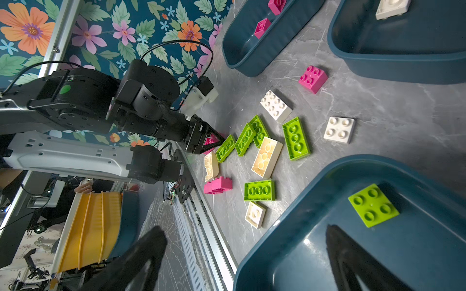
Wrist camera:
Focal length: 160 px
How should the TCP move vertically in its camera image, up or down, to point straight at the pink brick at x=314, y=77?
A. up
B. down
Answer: A
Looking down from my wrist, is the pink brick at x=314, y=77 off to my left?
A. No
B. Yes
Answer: A
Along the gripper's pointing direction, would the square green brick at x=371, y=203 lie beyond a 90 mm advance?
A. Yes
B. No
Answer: B
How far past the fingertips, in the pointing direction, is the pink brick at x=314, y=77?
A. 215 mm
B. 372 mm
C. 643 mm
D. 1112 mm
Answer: A
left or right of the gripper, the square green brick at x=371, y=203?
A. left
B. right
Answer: B
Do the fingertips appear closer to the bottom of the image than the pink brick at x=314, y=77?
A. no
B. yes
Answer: B
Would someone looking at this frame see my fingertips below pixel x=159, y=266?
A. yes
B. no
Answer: B
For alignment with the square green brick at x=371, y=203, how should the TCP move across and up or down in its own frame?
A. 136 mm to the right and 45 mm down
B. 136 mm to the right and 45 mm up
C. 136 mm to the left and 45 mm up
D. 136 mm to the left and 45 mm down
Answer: A
